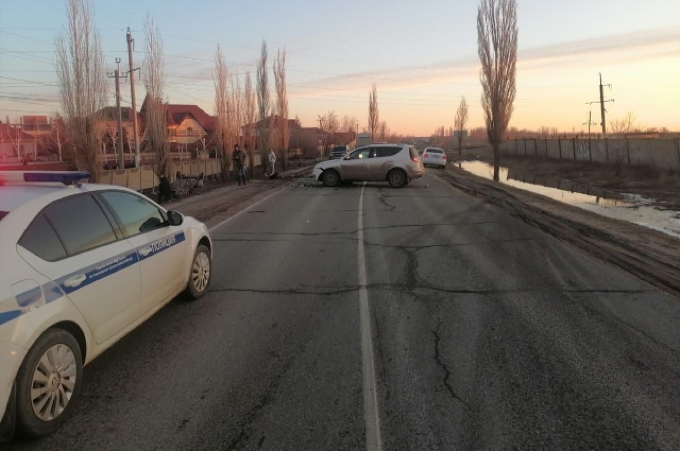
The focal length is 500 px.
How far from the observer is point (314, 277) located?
6844mm

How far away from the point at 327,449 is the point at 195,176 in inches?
950

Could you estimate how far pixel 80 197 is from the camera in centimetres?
397

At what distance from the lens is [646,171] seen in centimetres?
2642

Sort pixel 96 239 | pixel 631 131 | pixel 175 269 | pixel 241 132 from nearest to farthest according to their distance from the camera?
pixel 96 239 < pixel 175 269 < pixel 241 132 < pixel 631 131

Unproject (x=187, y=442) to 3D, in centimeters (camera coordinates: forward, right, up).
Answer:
(302, -91, -130)

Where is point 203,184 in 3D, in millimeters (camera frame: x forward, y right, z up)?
(25812, -6972, 2116)

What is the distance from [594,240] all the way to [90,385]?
8971mm

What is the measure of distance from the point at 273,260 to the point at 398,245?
240 centimetres

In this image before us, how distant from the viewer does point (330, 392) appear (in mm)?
3639

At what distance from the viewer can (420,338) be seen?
4680 millimetres

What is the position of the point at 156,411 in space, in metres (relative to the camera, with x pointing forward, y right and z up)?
(3.38, -1.23, -1.25)

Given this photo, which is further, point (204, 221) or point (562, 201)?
point (562, 201)

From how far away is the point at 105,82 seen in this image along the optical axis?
61.0ft

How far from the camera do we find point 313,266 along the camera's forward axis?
24.6 ft

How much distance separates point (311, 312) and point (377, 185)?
17.7 m

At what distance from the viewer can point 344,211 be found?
13.9 metres

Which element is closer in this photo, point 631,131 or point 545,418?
point 545,418

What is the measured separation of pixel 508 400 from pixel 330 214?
10.0m

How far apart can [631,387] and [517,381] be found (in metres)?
0.80

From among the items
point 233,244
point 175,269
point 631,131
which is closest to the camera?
point 175,269

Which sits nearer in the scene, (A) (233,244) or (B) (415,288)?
(B) (415,288)

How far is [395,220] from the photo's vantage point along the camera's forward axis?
1205 cm
